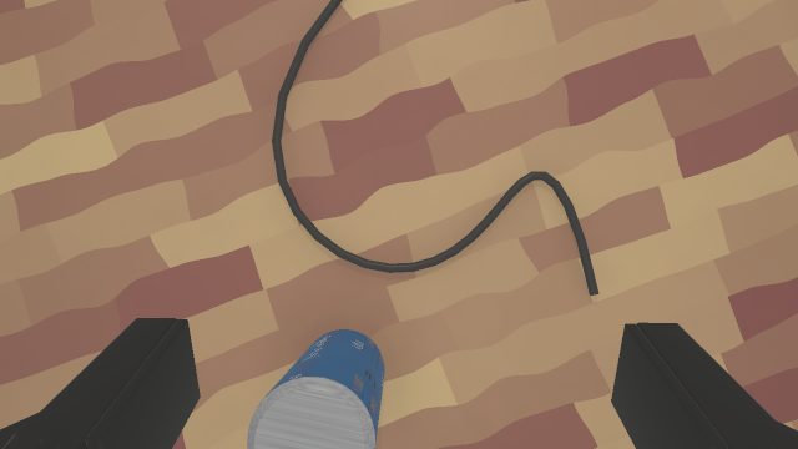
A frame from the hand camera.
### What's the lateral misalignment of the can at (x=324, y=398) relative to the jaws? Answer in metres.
0.033 metres left

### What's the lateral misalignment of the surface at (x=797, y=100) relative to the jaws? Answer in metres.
0.261 metres right

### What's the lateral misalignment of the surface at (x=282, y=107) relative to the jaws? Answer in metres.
0.082 metres left

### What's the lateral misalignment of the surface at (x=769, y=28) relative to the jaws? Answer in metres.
0.244 metres right

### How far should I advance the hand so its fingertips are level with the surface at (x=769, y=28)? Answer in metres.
0.287 metres

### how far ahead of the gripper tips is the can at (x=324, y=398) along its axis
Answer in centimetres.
7.8 centimetres

